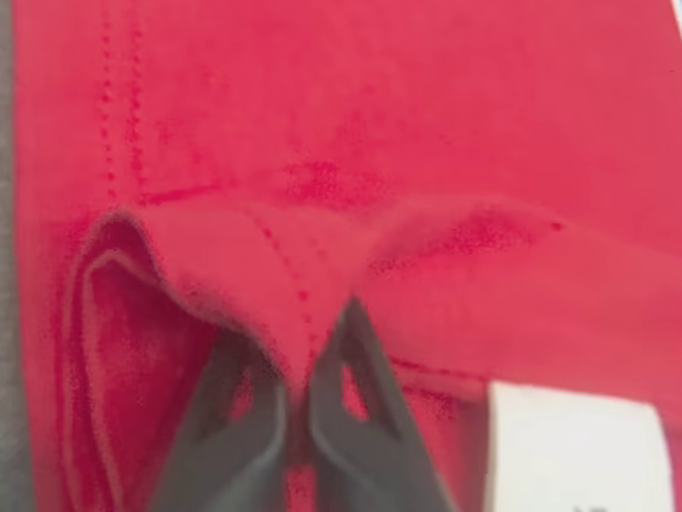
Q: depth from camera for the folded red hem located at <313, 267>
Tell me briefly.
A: The depth of the folded red hem located at <313, 267> is 9.4 cm.
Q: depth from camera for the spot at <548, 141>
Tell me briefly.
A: The depth of the spot at <548, 141> is 15.4 cm.
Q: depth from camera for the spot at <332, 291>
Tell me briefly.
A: The depth of the spot at <332, 291> is 9.4 cm.
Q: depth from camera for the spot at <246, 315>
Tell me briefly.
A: The depth of the spot at <246, 315> is 8.6 cm.
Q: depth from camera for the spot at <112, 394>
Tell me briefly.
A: The depth of the spot at <112, 394> is 10.4 cm.
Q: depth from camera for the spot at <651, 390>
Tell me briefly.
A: The depth of the spot at <651, 390> is 13.9 cm.
